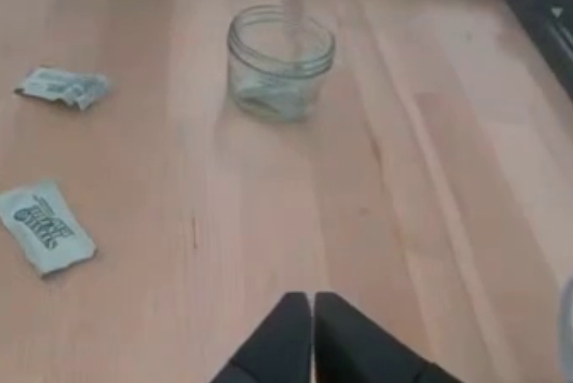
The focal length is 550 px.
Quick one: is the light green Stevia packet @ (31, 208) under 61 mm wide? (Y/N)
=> Y
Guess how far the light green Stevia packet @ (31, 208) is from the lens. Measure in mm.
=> The light green Stevia packet @ (31, 208) lies at roughly 301 mm from the camera.
